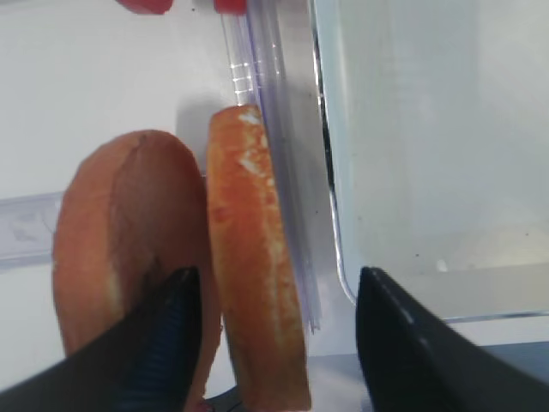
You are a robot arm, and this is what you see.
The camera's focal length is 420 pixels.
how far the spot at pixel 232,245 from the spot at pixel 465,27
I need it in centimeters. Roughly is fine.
13cm

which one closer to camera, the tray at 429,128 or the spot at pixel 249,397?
the spot at pixel 249,397

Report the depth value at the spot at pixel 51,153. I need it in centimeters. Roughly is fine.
19cm

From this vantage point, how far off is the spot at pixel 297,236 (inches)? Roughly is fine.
8in

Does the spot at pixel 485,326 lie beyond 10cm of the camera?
yes

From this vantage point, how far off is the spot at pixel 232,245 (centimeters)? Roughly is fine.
9cm

